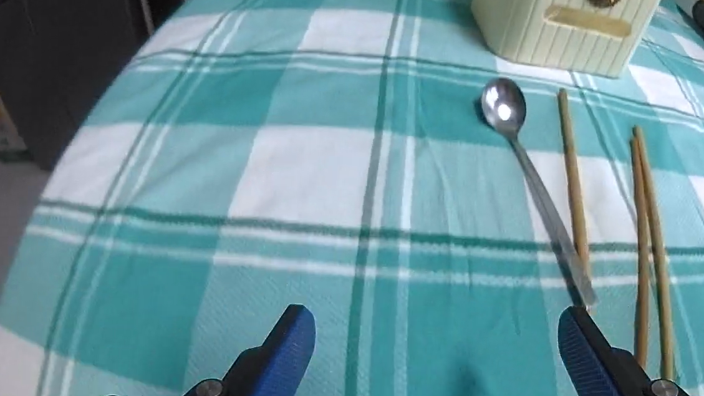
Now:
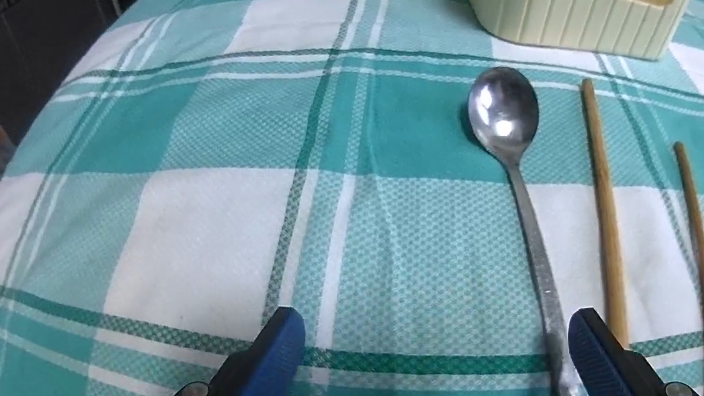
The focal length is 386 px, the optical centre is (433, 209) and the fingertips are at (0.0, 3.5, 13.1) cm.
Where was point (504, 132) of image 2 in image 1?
[505, 118]
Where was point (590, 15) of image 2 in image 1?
[567, 44]
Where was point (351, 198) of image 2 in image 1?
[413, 150]
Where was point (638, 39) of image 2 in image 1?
[602, 62]
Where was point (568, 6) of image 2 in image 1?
[552, 37]
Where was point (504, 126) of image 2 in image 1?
[505, 114]
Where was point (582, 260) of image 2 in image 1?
[557, 194]
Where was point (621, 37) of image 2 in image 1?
[589, 60]
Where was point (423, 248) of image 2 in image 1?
[461, 180]
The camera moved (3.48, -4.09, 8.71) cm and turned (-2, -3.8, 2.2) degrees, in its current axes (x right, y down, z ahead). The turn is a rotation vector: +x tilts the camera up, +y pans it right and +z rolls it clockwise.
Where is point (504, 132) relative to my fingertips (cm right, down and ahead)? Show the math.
Match in image 1: (505, 118)
Lens distortion: too large to triangulate
Estimated depth ≈ 16.7 cm
Right of the camera = (x - centre x) × depth / focal length = (504 - 433) × 16.7 / 386 = 3.1 cm
Down from the camera = (y - centre y) × depth / focal length = (132 - 209) × 16.7 / 386 = -3.3 cm
From the fingertips = (right, down, depth) - fingertips = (3.1, -3.3, 16.7) - (0.0, 3.5, 13.1) = (3.1, -6.8, 3.6) cm
Between the fingers? no
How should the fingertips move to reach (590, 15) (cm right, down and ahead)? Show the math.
Match in image 1: (567, 44)
Lens distortion: too large to triangulate
Estimated depth ≈ 21.1 cm
Right of the camera ≈ 10.1 cm
Down from the camera ≈ -12.5 cm
From the fingertips = (right, down, depth) - fingertips = (10.1, -12.5, 21.1) - (0.0, 3.5, 13.1) = (10.1, -16.0, 8.0) cm
Between the fingers? no
